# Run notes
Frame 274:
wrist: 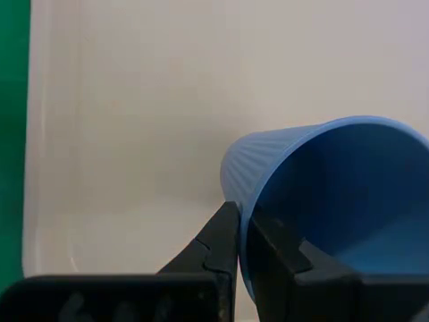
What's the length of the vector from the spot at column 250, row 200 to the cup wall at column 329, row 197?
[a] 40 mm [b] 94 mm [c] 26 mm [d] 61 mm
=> b
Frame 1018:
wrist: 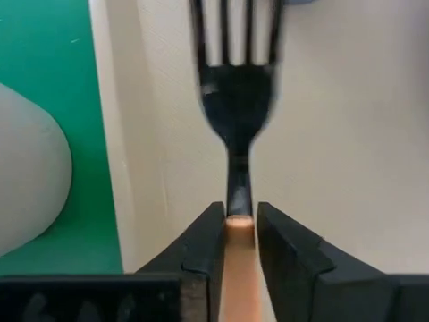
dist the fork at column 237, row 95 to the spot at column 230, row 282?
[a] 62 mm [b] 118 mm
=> a
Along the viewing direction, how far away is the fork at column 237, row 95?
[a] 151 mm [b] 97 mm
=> b
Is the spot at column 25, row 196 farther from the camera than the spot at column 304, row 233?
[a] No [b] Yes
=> b
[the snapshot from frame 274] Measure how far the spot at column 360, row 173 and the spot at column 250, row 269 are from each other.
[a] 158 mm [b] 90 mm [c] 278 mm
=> b
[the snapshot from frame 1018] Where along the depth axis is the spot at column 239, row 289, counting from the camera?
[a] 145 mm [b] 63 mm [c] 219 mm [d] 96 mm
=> d
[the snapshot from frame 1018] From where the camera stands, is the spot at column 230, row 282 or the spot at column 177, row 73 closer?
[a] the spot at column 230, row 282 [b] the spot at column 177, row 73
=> a
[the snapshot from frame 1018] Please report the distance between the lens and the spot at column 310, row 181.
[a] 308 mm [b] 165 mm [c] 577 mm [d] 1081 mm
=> b
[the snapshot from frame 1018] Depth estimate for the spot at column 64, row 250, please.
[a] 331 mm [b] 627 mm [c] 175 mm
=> c
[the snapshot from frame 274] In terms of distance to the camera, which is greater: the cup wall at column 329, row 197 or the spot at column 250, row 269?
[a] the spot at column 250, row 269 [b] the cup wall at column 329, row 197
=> b
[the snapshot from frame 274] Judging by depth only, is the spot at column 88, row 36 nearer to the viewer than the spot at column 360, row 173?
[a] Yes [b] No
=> b
